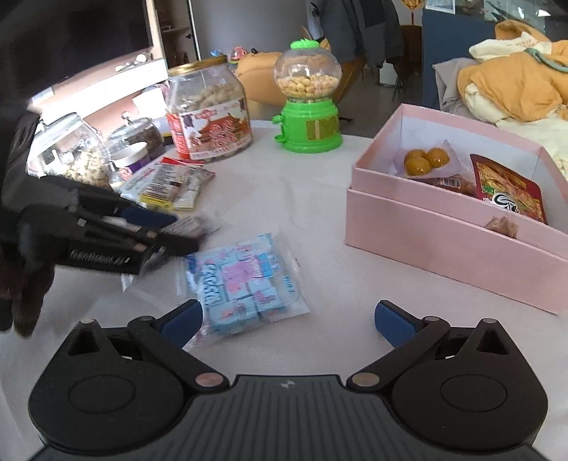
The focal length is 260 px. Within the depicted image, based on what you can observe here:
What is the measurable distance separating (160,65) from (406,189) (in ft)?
7.743

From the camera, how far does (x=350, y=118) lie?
6.404 feet

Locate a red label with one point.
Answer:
(208, 113)

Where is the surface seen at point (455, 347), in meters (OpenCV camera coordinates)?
(0.059, 0.038, 0.074)

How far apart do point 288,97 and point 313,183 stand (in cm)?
13.6

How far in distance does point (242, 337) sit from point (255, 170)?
211mm

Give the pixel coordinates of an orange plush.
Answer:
(514, 82)

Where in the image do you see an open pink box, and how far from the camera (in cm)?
[443, 241], 15.1 cm

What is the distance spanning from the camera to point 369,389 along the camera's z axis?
0.171 feet

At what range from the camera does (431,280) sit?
16.8cm

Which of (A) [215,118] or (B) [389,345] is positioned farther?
(A) [215,118]

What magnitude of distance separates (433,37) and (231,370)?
1.522 m

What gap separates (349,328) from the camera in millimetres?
151

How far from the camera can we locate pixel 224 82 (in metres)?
0.300

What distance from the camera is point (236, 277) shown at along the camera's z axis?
17.1cm

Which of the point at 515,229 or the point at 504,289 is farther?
the point at 504,289

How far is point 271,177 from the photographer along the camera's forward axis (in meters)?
0.291

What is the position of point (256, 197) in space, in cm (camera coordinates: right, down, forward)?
(-3.2, -4.3, 26.5)

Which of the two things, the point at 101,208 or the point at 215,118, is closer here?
the point at 101,208

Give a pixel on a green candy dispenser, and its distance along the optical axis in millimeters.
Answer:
(306, 103), 300 millimeters

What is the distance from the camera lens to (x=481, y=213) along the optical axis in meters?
0.127
